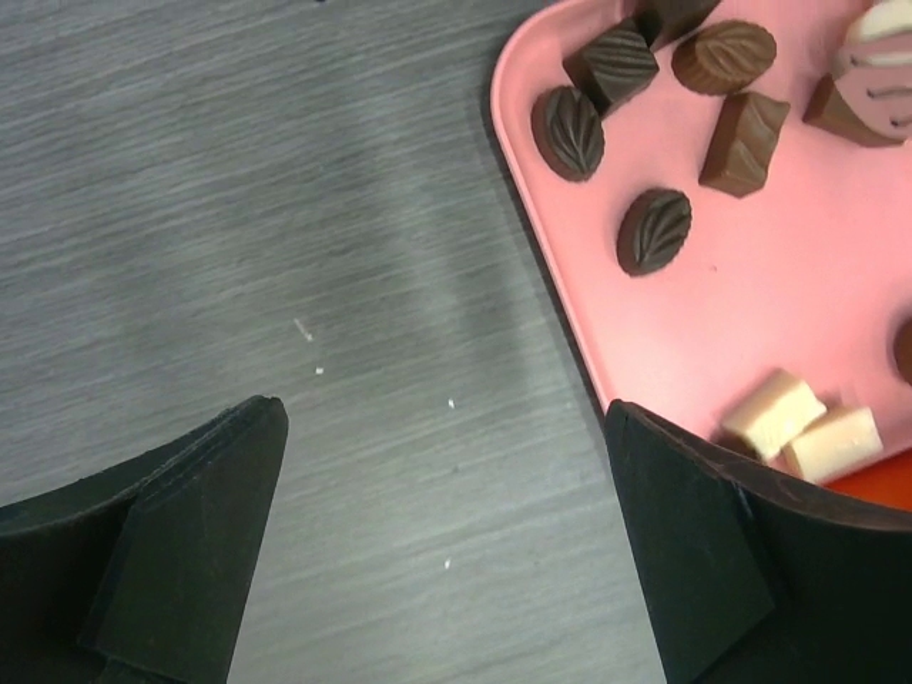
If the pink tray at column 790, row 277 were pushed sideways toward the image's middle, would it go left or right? left
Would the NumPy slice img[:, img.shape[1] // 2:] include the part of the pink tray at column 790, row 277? yes
